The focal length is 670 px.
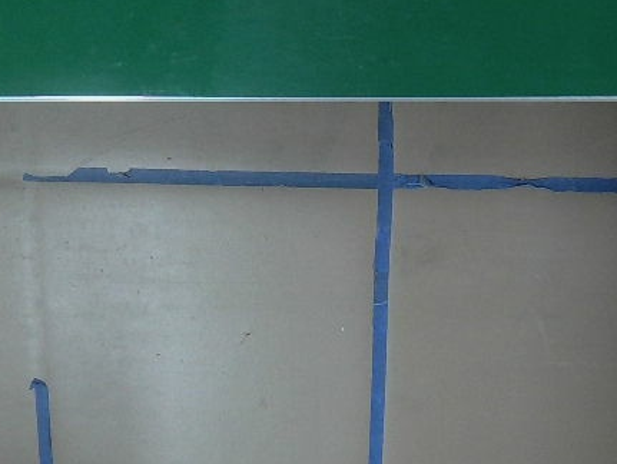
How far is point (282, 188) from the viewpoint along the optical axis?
1.494 ft

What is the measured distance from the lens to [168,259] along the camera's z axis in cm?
47.1

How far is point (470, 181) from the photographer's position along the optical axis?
1.445 ft

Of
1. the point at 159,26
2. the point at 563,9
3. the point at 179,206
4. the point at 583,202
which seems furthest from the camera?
the point at 179,206

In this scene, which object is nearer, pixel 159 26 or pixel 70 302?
pixel 159 26

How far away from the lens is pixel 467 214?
17.46 inches

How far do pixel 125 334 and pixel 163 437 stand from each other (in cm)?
8.2

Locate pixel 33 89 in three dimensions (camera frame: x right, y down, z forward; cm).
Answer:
(-15.4, -8.0, 39.0)

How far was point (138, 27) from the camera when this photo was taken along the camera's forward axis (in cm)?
38.0

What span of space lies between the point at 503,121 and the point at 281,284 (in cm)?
18.5

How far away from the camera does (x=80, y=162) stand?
0.469 m

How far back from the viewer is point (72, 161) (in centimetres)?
47.0

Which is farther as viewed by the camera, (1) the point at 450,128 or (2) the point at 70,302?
(2) the point at 70,302

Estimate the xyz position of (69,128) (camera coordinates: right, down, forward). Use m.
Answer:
(-0.162, -0.070, 0.467)

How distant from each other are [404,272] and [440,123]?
10.2 centimetres

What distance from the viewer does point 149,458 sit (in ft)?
1.614

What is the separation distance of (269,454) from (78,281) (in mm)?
185

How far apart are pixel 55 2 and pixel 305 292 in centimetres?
23.2

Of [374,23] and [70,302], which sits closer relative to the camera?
[374,23]

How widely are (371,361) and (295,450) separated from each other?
0.288 ft

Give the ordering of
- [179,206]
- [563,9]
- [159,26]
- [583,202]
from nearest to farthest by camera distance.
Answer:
1. [563,9]
2. [159,26]
3. [583,202]
4. [179,206]

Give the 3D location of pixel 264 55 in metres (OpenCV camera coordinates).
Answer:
(-0.024, -0.096, 0.373)

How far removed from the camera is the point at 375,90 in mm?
367
